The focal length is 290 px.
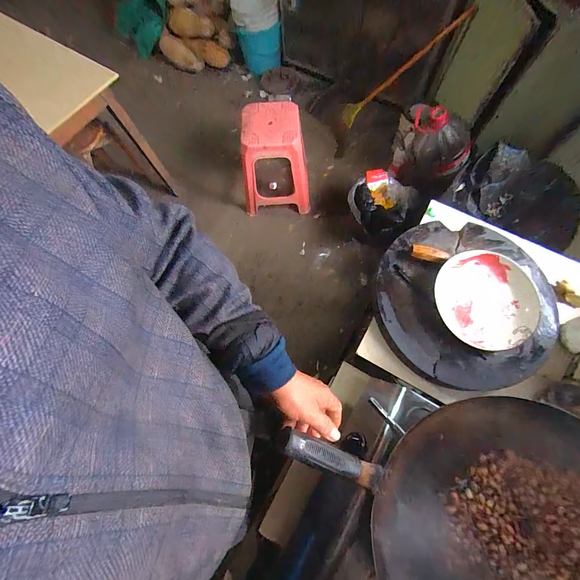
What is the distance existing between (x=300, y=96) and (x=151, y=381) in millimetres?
2289

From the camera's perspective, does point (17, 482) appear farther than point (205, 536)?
No

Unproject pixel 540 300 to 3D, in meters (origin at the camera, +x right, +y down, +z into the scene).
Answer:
(0.517, 0.022, 0.596)

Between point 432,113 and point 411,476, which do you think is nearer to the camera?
point 411,476

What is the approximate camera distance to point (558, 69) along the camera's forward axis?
3.626 ft

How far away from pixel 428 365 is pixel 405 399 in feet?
0.272

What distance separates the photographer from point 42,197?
0.197 metres

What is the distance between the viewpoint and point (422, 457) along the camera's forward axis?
451 mm

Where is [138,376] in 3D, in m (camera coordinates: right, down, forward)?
(-0.138, 0.078, 0.263)

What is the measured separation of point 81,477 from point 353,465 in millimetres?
316

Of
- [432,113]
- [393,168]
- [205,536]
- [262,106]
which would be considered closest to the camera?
[205,536]

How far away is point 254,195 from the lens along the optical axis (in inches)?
62.71

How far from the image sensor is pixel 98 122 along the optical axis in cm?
126.7

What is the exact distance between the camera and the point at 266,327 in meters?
0.387

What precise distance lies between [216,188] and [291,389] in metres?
1.542

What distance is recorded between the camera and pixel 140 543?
204 mm

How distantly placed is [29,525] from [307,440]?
0.882ft

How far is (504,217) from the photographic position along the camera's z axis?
1043 millimetres

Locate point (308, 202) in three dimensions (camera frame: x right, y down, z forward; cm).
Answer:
(10.1, -47.1, 156.0)

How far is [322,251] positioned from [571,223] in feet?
3.221

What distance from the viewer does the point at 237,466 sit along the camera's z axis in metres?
0.310

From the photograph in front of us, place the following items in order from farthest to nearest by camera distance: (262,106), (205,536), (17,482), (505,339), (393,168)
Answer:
1. (393,168)
2. (262,106)
3. (505,339)
4. (205,536)
5. (17,482)

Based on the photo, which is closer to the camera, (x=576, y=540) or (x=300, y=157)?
(x=576, y=540)
